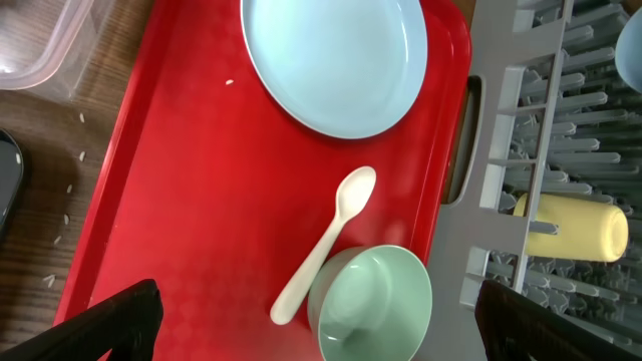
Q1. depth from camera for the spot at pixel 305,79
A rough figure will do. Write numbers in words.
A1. eleven inches

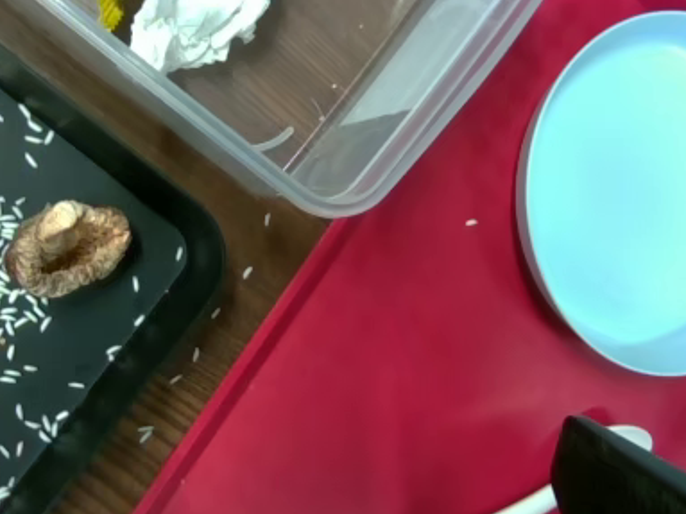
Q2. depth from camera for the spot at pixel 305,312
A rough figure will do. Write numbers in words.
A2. ten inches

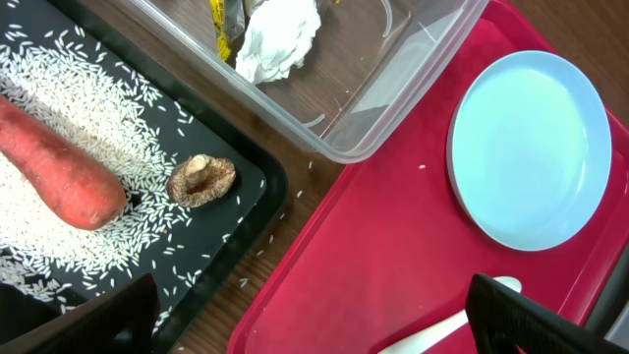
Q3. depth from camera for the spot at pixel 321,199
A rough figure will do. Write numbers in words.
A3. ten inches

